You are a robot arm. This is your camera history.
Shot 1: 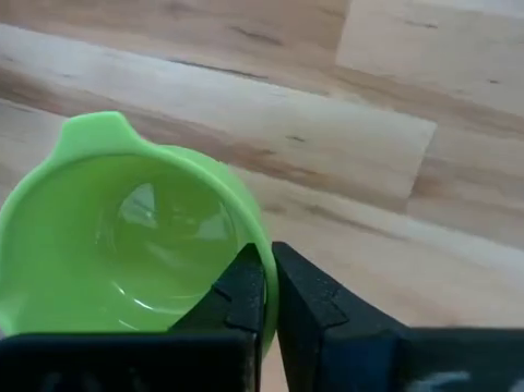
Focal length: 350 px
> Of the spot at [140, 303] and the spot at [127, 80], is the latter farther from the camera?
Yes
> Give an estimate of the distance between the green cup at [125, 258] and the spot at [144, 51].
111 mm
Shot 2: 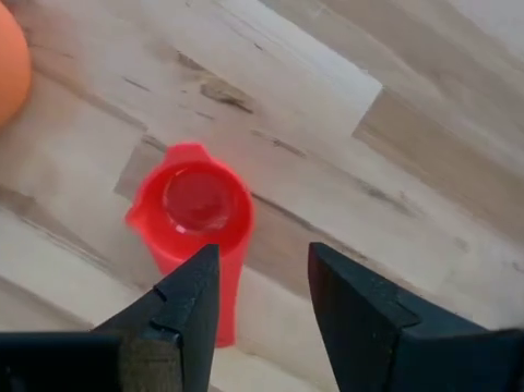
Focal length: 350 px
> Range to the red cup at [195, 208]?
204 mm
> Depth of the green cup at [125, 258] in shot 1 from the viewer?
137 mm
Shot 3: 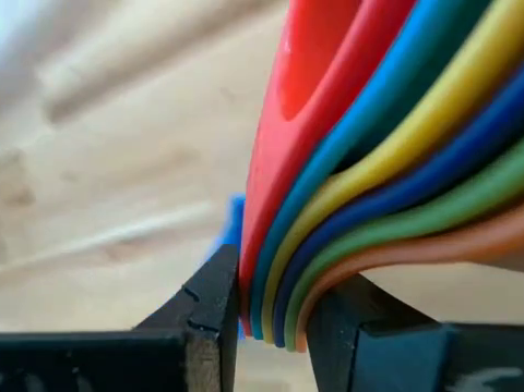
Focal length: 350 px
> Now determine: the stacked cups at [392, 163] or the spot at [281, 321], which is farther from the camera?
The spot at [281, 321]
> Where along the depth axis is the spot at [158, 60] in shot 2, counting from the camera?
191 mm
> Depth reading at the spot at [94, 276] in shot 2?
217 mm
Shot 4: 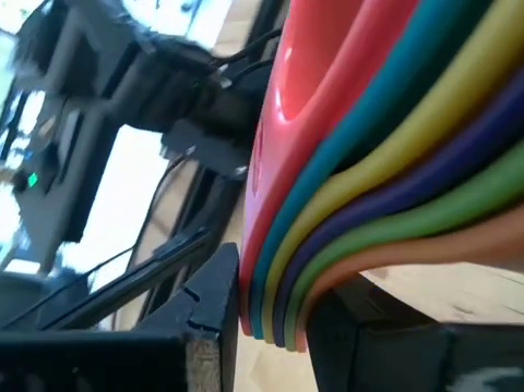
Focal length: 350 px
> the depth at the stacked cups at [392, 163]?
60 mm
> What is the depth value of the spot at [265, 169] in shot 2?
209 mm
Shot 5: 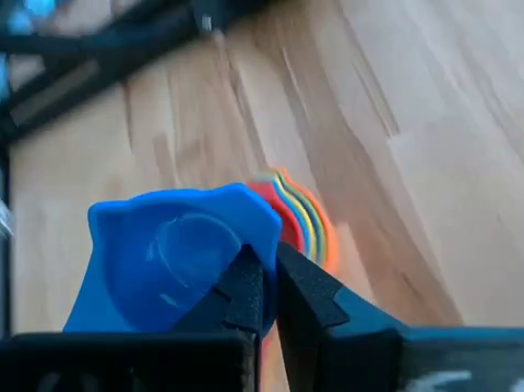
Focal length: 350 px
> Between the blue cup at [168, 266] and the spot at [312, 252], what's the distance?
103 mm
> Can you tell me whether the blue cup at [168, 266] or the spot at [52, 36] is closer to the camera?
The blue cup at [168, 266]
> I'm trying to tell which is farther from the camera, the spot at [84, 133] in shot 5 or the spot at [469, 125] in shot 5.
The spot at [84, 133] in shot 5
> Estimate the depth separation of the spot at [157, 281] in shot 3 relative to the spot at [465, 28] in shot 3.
166 mm
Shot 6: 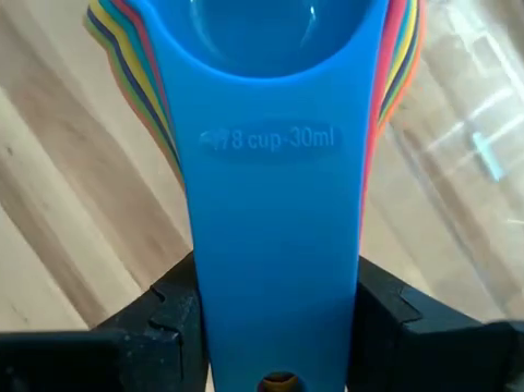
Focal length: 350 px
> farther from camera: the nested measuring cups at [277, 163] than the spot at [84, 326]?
No
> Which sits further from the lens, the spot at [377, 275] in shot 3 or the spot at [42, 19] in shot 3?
The spot at [42, 19] in shot 3
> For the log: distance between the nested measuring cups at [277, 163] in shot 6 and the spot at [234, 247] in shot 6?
19 mm
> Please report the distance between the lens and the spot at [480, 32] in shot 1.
147 mm
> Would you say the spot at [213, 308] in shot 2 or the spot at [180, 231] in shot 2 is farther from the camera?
The spot at [180, 231] in shot 2
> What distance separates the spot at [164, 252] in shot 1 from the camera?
142 mm
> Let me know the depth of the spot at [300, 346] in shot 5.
71 mm
